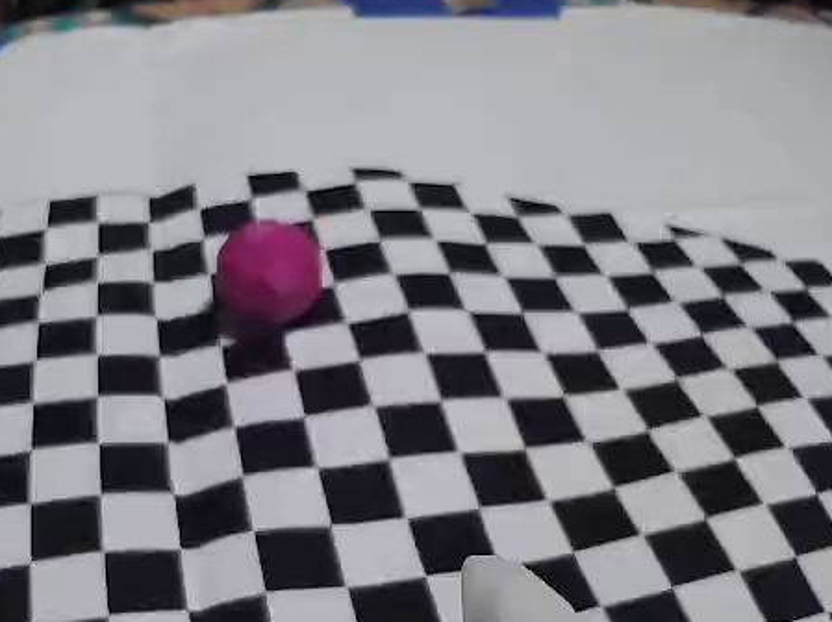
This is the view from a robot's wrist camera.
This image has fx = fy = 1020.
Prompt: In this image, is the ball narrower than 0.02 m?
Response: no

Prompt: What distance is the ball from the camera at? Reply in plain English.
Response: Along the camera's viewing axis, the ball is 0.299 m out.

